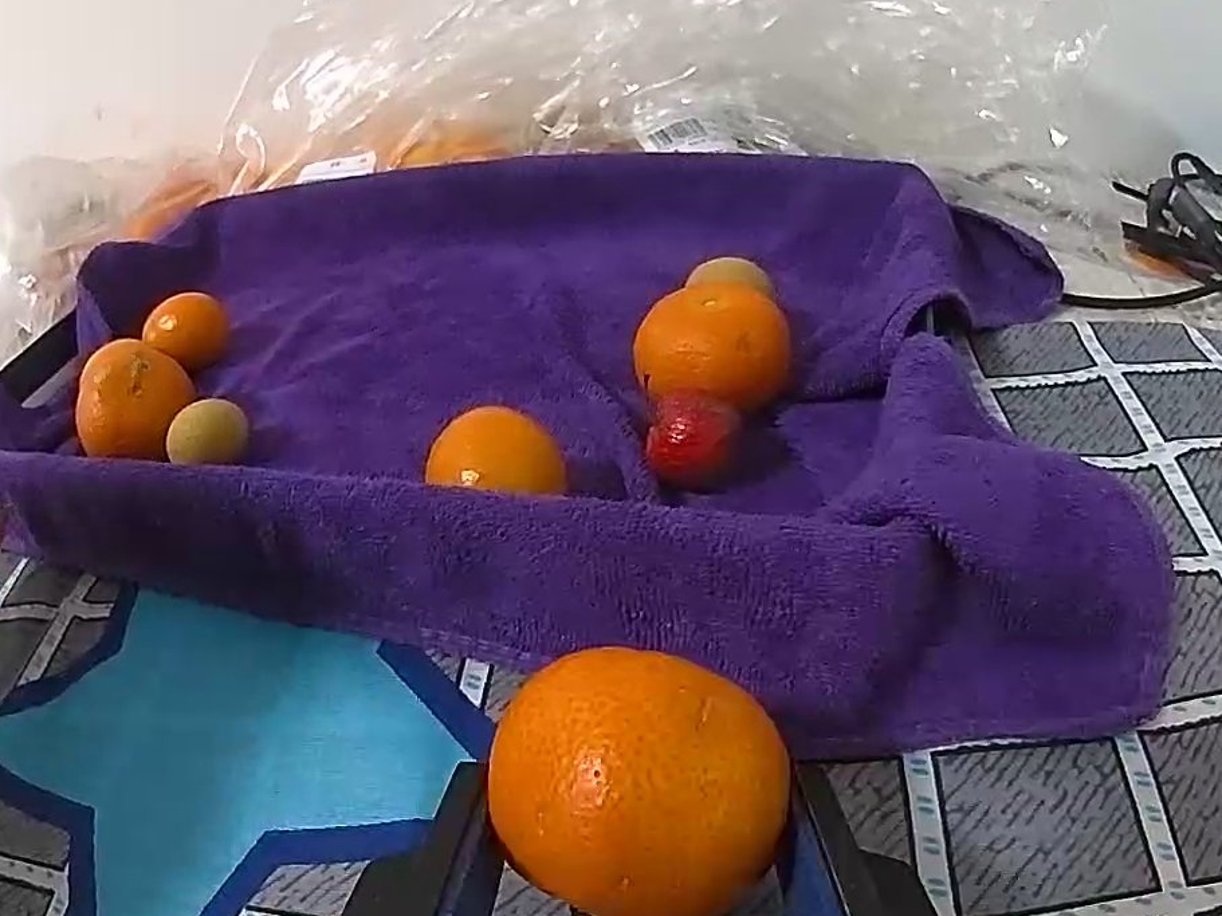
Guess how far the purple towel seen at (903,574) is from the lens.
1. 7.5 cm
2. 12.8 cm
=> 2. 12.8 cm
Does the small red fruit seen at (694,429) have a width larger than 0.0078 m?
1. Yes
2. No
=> 1. Yes
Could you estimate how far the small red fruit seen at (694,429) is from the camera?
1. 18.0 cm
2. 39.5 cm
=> 1. 18.0 cm
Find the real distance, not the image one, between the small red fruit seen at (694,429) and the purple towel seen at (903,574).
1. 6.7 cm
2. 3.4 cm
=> 1. 6.7 cm
